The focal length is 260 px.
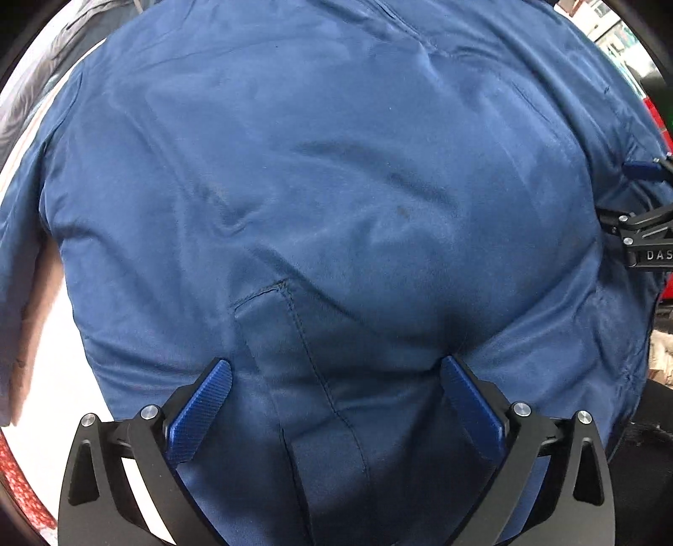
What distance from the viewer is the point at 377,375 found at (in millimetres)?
109

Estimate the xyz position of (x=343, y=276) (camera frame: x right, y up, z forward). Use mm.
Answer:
(4, 2, 108)

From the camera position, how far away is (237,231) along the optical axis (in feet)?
0.37

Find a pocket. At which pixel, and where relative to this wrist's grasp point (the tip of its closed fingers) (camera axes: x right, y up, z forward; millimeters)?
(295, 345), offset (-16, 7, -22)

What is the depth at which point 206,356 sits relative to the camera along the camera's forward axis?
0.353 ft

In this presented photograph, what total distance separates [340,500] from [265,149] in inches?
7.20

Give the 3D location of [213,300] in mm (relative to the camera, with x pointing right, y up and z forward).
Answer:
(-56, -8, 111)

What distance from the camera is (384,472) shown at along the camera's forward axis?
100 mm

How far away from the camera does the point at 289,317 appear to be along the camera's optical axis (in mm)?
109

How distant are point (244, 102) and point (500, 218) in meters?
0.15

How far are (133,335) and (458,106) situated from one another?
223 mm

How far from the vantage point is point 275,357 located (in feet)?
0.36

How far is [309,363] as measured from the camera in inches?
4.28

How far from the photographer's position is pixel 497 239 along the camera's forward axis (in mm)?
107

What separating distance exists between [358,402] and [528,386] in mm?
90
